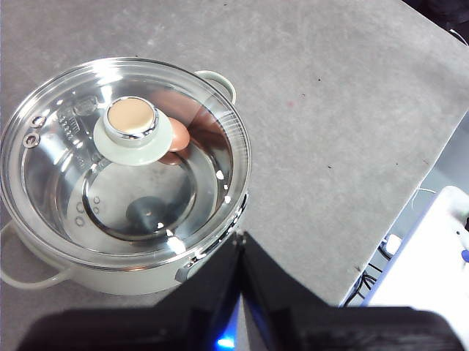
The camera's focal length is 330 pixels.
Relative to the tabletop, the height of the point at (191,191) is 37 millimeters.
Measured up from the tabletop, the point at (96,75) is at 141 millimeters.
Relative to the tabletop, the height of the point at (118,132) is 192 millimeters.
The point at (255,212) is 0 millimeters above the tabletop.
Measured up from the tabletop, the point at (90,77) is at 141 millimeters.
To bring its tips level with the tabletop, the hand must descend 319 millimeters.
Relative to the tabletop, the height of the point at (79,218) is 45 millimeters.
